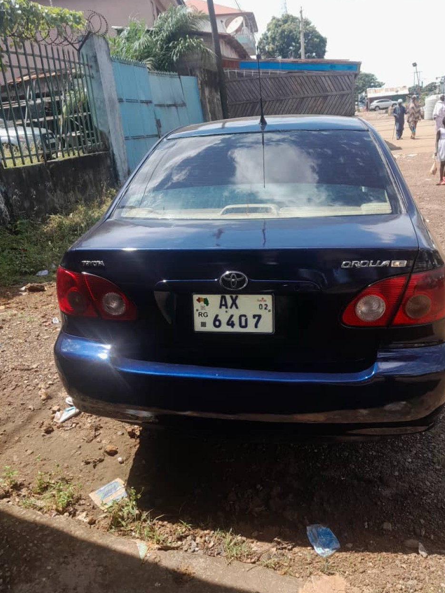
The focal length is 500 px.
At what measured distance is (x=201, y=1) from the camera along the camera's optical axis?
39253mm

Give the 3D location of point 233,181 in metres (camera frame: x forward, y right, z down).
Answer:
(2.50, 0.06, -0.58)

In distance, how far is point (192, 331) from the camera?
186 centimetres

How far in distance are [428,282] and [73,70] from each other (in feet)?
25.6

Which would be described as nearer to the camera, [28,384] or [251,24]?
[28,384]

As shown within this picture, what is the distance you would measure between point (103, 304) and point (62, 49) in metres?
7.01

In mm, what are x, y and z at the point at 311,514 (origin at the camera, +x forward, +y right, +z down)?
(2107, 376, 922)

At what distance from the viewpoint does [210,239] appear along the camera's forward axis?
74.3 inches

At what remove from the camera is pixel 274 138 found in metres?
2.71

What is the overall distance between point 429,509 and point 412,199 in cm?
138

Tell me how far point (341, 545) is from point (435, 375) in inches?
30.4

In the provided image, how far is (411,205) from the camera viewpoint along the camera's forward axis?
2.25 m

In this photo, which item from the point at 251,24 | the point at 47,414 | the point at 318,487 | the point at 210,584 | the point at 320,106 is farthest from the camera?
the point at 251,24

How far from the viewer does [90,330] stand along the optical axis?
2017 mm

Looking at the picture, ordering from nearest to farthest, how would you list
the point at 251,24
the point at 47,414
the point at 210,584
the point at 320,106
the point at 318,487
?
the point at 210,584 < the point at 318,487 < the point at 47,414 < the point at 320,106 < the point at 251,24

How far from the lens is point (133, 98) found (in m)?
10.3

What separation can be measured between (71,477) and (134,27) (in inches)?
619

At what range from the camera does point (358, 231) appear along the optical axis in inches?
74.6

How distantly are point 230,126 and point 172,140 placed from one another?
35 cm

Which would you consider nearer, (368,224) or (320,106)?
(368,224)

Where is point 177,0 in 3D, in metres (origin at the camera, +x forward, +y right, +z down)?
(25.47, -2.28, -15.04)

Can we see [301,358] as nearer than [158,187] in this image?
Yes

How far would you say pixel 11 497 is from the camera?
2.20m
